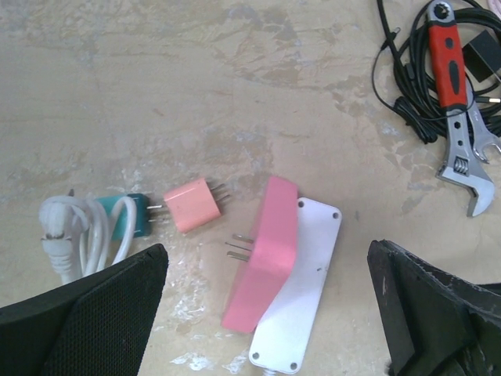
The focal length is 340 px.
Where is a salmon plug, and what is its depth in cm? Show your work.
Pixel: (192, 205)
Endpoints: (189, 182), (207, 222)
Span in the image = √((207 − 189)² + (222 − 182)²) = 44 px
Actual span ≈ 4.1 cm
Depth = focal length × actual span ÷ span in the image = 340 × 4.1 ÷ 44 = 31.7 cm
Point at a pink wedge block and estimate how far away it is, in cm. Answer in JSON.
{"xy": [264, 254], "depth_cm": 23.0}
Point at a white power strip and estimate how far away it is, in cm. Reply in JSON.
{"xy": [299, 290], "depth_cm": 31.5}
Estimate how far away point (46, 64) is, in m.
0.341
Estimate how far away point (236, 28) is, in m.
0.379
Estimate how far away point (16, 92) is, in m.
0.333
